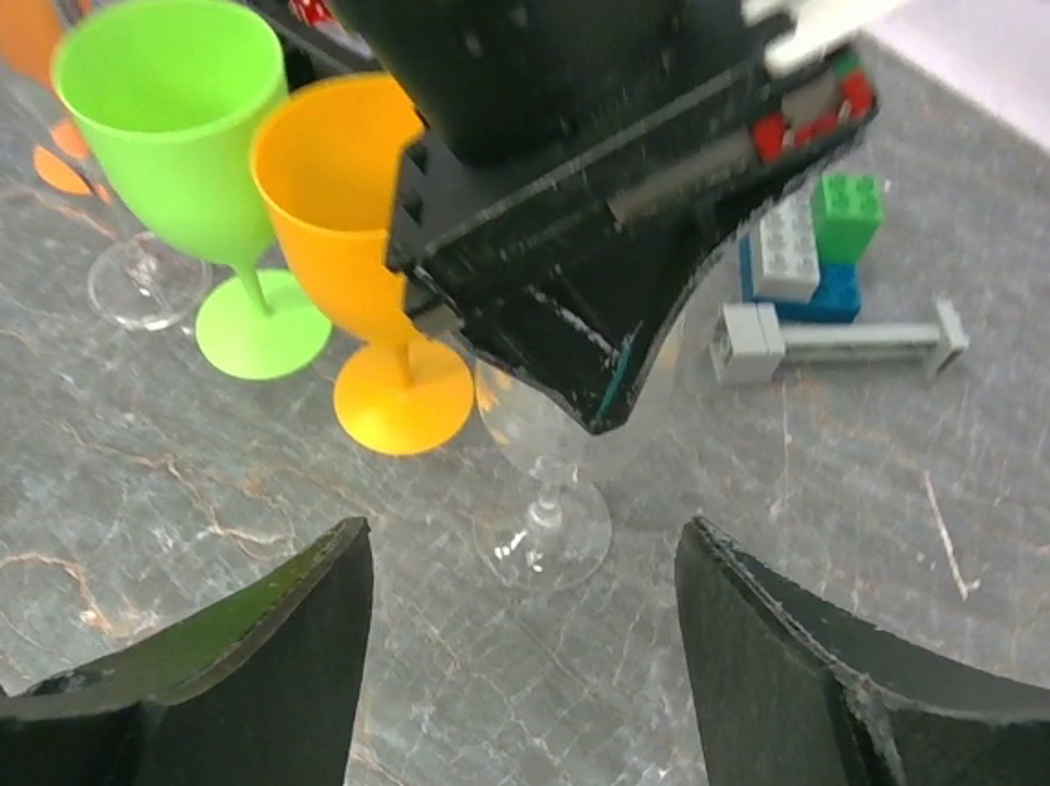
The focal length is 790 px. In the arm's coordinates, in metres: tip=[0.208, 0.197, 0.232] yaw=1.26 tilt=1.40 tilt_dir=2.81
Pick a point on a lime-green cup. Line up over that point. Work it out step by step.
Lime-green cup: pixel (167, 65)
Spot straight below the gripper: (495, 732)
Offset right in the picture ≈ -0.146 m
Offset up in the picture ≈ 0.241 m
Picture right, in the arm's axes = (cos(yaw), sin(yaw)) = (cos(1.26), sin(1.26)) = (0.306, 0.952)
Picture up, in the arm's axes = (-sin(yaw), cos(yaw)) = (-0.952, 0.306)
Move = offset right × picture right + offset up × picture up = -0.146 × (0.306, 0.952) + 0.241 × (-0.952, 0.306) = (-0.274, -0.065) m
Target = tip + move = (0.208, 0.197) + (-0.274, -0.065) = (-0.066, 0.132) m
Length of the move = √((-0.274)² + (-0.065)²) = 0.282 m
Already lined up (within 0.02 m)? 0.282 ≥ 0.02, so no
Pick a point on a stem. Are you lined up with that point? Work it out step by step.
Stem: pixel (248, 275)
Spot straight below the gripper: (495, 732)
Offset right in the picture ≈ -0.129 m
Offset up in the picture ≈ 0.206 m
Picture right, in the arm's axes = (cos(yaw), sin(yaw)) = (cos(1.26), sin(1.26)) = (0.306, 0.952)
Picture up, in the arm's axes = (-sin(yaw), cos(yaw)) = (-0.952, 0.306)
Move = offset right × picture right + offset up × picture up = -0.129 × (0.306, 0.952) + 0.206 × (-0.952, 0.306) = (-0.236, -0.060) m
Target = tip + move = (0.208, 0.197) + (-0.236, -0.060) = (-0.028, 0.137) m
Length of the move = √((-0.236)² + (-0.060)²) = 0.244 m
Lined up (within 0.02 m)? 0.244 ≥ 0.02, so no
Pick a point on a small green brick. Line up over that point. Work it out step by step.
Small green brick: pixel (847, 193)
Spot straight below the gripper: (495, 732)
Offset right in the picture ≈ 0.190 m
Offset up in the picture ≈ 0.278 m
Picture right, in the arm's axes = (cos(yaw), sin(yaw)) = (cos(1.26), sin(1.26)) = (0.306, 0.952)
Picture up, in the arm's axes = (-sin(yaw), cos(yaw)) = (-0.952, 0.306)
Move = offset right × picture right + offset up × picture up = 0.190 × (0.306, 0.952) + 0.278 × (-0.952, 0.306) = (-0.207, 0.266) m
Target = tip + move = (0.208, 0.197) + (-0.207, 0.266) = (0.001, 0.463) m
Length of the move = √((-0.207)² + 0.266²) = 0.337 m
Already lined up (within 0.02 m)? 0.337 ≥ 0.02, so no
